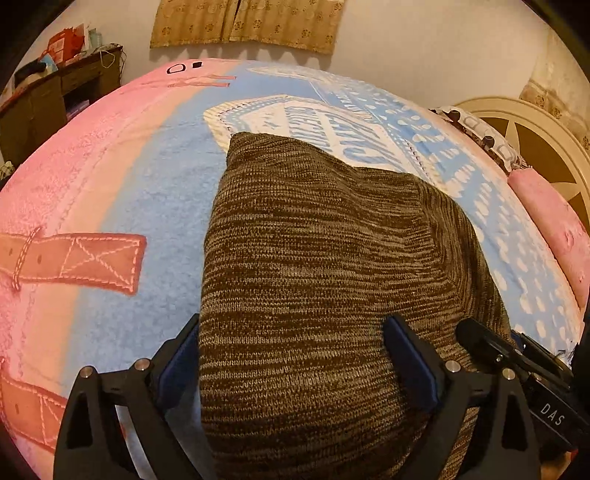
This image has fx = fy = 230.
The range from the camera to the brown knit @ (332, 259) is 10.5 centimetres.
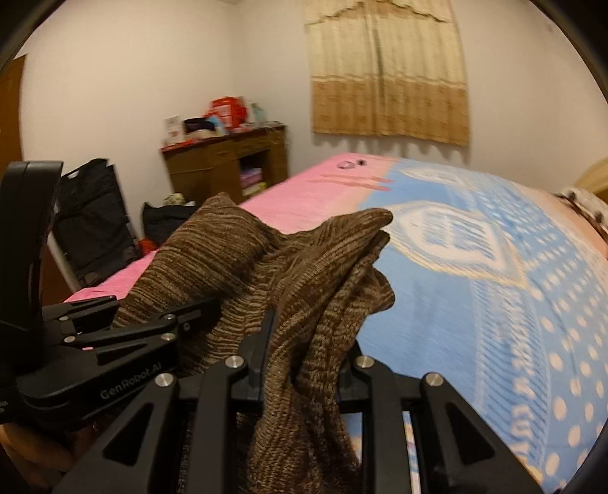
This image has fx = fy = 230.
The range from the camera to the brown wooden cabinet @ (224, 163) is 161.1 centimetres.
